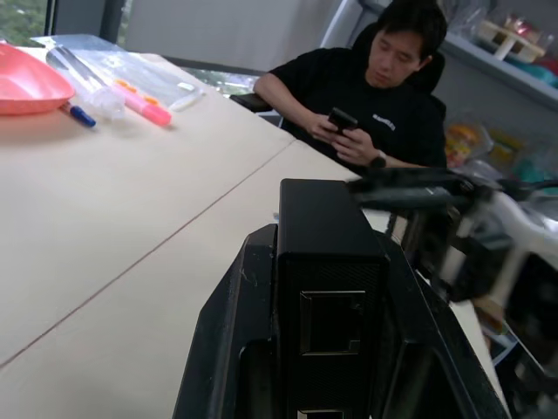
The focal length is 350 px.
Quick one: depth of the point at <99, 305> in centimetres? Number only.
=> 22.8
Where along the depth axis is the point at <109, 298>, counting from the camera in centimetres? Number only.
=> 23.6
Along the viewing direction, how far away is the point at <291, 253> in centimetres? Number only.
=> 6.5
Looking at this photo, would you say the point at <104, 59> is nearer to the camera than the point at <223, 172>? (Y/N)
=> N
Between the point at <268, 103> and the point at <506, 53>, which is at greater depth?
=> point at <506, 53>
